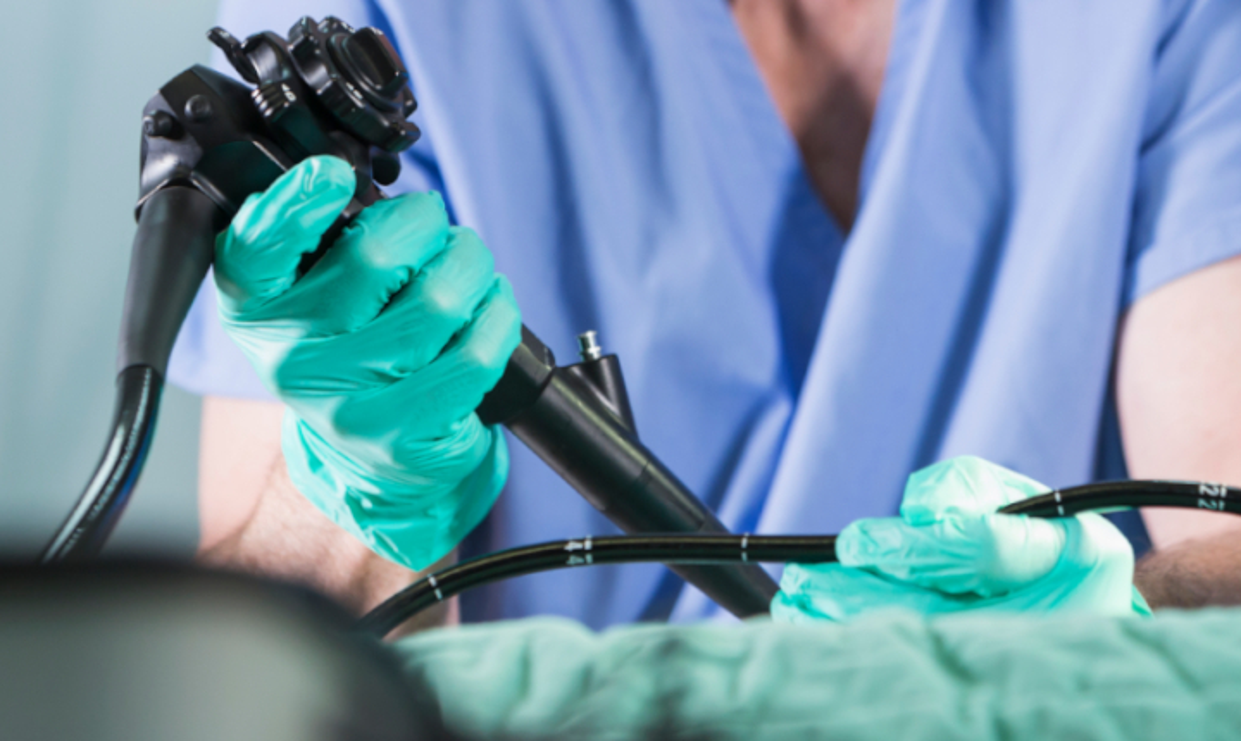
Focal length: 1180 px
What's the minimum gripper opening that fits around the teal nitrile glove at (x=374, y=354)?
4 inches
